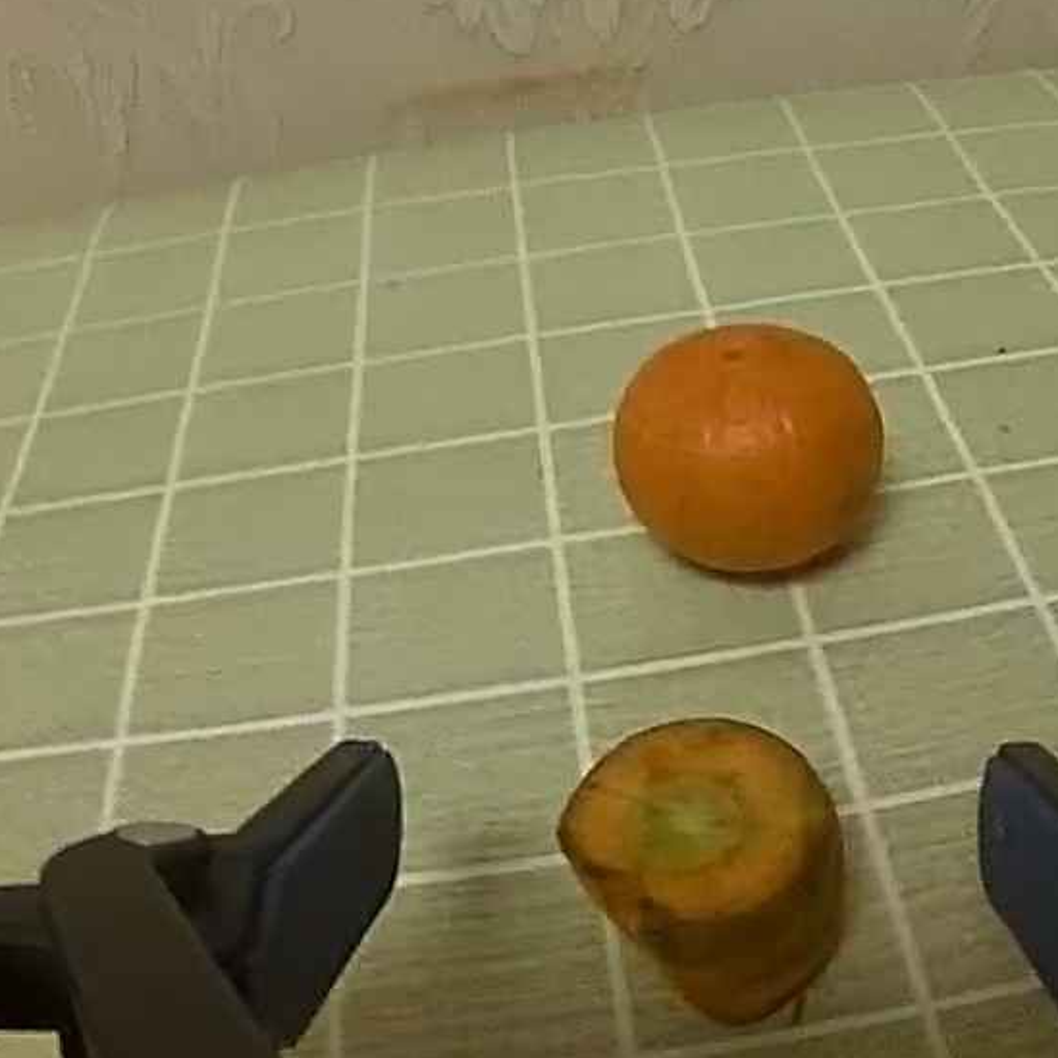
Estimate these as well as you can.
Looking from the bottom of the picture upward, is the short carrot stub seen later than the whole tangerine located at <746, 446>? no
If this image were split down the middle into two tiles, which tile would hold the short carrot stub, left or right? right
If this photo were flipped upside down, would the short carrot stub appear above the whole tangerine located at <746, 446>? yes
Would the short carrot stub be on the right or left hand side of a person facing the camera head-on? left
